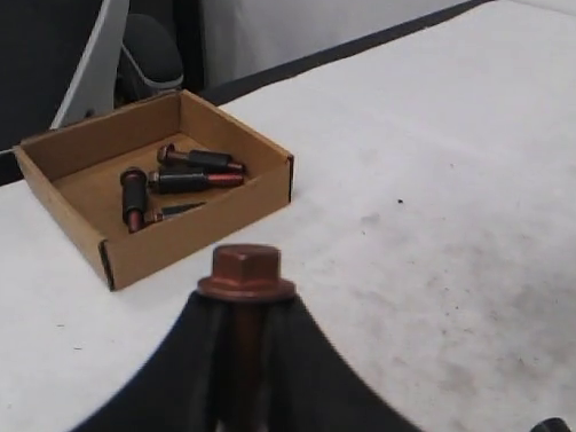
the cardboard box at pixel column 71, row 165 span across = 6.5 in
